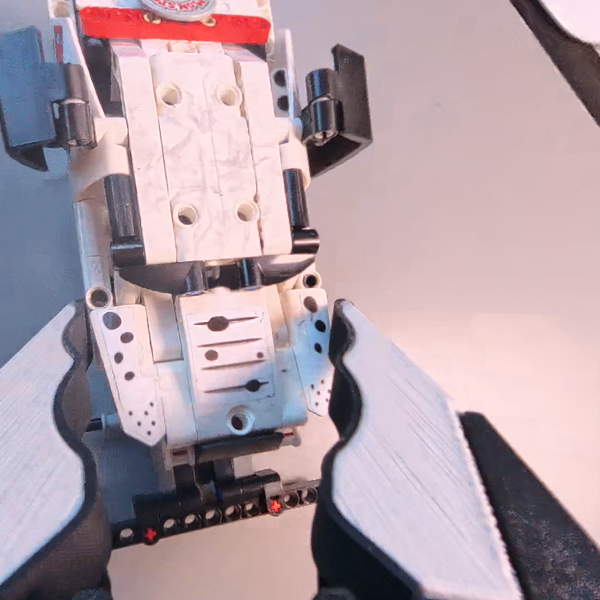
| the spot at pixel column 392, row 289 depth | 23.6 cm |
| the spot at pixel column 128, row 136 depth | 11.8 cm |
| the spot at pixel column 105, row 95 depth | 13.2 cm |
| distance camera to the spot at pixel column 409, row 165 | 25.7 cm |
